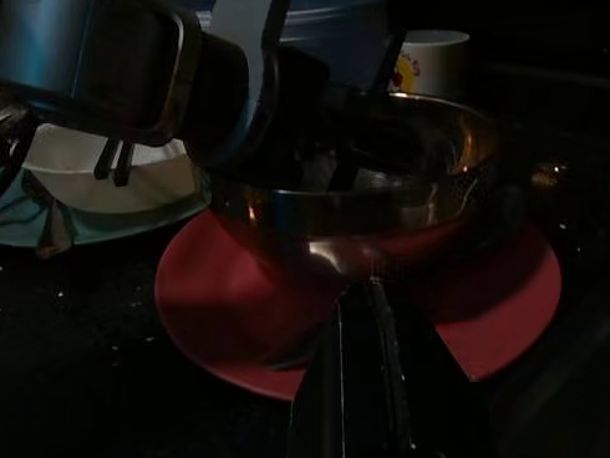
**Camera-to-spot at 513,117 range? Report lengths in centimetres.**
~48.3 centimetres.

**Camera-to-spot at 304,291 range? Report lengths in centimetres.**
~26.7 centimetres.

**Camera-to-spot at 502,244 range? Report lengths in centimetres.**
~27.3 centimetres.

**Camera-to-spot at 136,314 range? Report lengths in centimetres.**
~27.8 centimetres.

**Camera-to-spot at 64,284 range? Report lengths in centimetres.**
~30.7 centimetres.

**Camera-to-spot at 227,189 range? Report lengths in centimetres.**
~21.7 centimetres.

